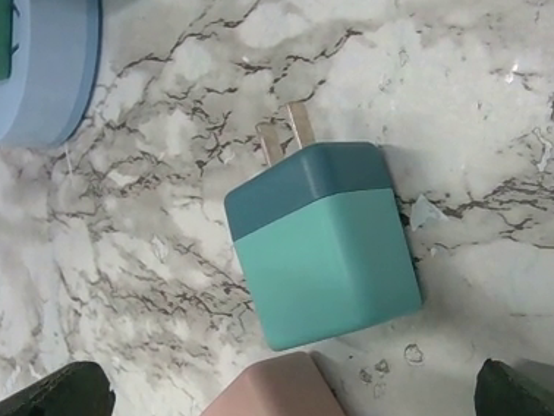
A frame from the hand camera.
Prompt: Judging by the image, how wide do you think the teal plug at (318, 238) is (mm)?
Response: Around 44 millimeters, I'd say.

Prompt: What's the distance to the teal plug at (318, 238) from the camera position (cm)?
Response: Maybe 15.1 centimeters.

